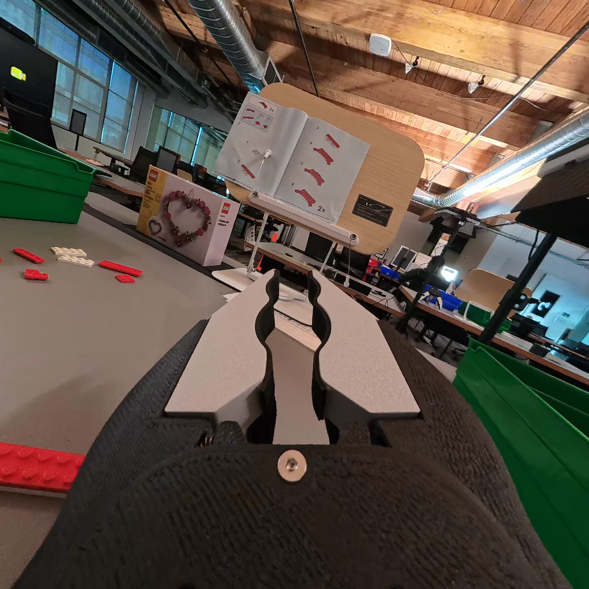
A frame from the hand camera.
the surface at x=165, y=26 depth estimate = 14.2 ft
sensor-to-surface at x=391, y=336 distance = 0.3 ft
closer to viewer the surface at x=448, y=227 vs the surface at x=301, y=13 = the surface at x=448, y=227
closer: the surface at x=273, y=395 or the surface at x=400, y=328 = the surface at x=273, y=395
the surface at x=301, y=343 distance from lens = 1.2 ft
